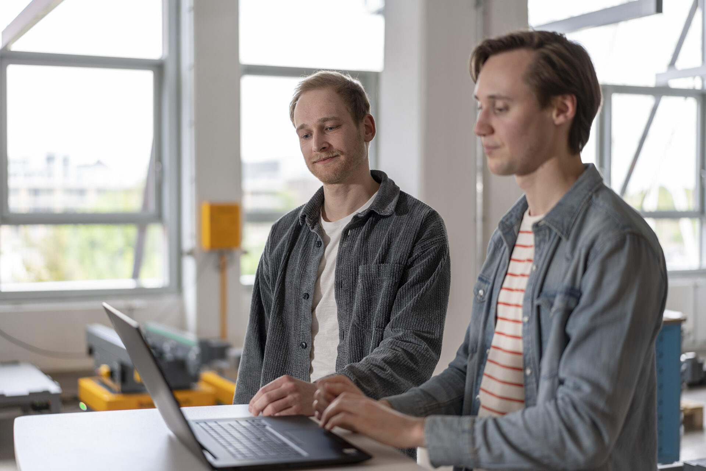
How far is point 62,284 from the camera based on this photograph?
5.70 meters

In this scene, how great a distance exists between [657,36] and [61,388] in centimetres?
659

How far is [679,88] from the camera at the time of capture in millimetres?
7773

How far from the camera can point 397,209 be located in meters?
1.92

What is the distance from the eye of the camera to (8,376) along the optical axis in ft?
14.8

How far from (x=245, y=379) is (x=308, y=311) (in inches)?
12.3

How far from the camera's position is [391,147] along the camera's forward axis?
4.63 metres

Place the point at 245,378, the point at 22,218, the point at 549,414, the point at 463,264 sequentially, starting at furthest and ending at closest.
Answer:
the point at 22,218 > the point at 463,264 > the point at 245,378 > the point at 549,414

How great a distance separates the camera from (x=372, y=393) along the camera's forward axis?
62.9 inches

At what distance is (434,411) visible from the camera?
1.39m

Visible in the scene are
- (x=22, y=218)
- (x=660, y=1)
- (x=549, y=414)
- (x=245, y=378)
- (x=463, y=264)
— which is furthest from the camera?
(x=22, y=218)

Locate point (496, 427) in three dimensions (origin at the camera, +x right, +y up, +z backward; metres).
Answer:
(0.22, -0.29, -1.09)

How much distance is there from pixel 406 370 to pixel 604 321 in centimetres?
68

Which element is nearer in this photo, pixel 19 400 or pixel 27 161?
pixel 19 400

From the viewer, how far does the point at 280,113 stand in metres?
6.25

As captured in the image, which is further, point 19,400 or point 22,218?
point 22,218

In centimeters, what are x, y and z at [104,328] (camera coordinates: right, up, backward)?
(-170, -64, -495)

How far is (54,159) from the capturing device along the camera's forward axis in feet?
18.6

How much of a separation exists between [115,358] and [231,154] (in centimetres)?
197

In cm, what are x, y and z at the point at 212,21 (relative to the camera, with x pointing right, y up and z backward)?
(-108, 164, -557)

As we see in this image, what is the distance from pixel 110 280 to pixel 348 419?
5.06m

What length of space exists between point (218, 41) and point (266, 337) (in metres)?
4.07

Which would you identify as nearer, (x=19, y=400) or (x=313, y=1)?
(x=19, y=400)
